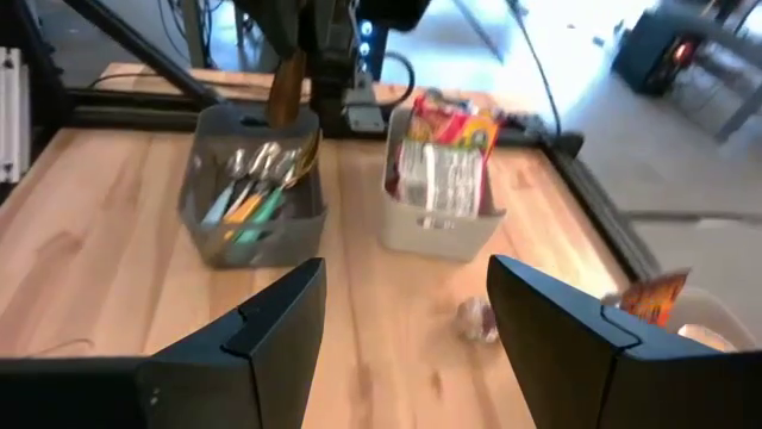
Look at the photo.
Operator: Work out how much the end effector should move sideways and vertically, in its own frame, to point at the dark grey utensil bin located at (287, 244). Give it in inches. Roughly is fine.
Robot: Left by 4 in / down by 4 in
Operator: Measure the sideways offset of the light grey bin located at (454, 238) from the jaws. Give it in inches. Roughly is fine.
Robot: Right by 3 in
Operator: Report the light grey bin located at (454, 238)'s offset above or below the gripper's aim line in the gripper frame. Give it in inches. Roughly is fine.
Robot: Down by 5 in
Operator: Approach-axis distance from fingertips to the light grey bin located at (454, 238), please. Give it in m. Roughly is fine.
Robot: Roughly 0.29 m
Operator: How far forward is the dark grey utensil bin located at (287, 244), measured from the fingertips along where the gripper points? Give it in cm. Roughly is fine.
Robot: Roughly 25 cm
